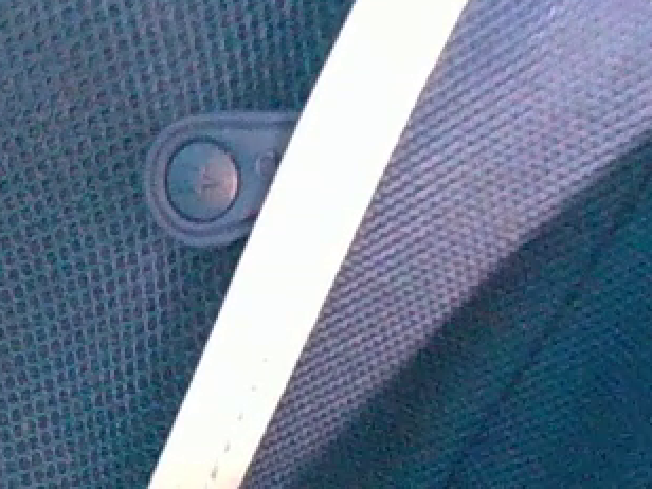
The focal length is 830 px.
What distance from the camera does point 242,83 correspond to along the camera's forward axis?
0.09 metres

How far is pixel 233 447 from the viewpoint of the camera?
0.277 ft

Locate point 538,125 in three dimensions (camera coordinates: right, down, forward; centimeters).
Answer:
(2.0, -1.1, 8.3)

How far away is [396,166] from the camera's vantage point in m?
0.08

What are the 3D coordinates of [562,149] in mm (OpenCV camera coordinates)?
(23, -9, 83)

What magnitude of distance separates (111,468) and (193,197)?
0.03 metres

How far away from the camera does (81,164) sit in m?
0.09

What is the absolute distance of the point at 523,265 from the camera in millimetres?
84

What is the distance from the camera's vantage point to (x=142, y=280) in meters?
0.09

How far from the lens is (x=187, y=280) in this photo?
87 mm

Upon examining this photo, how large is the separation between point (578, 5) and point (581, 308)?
28mm

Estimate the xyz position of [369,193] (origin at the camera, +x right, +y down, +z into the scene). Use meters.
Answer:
(0.004, -0.005, 0.082)

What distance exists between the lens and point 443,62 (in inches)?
3.18

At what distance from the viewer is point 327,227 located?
0.08 m

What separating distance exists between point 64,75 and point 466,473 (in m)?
0.06

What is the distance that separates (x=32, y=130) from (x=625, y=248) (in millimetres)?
62
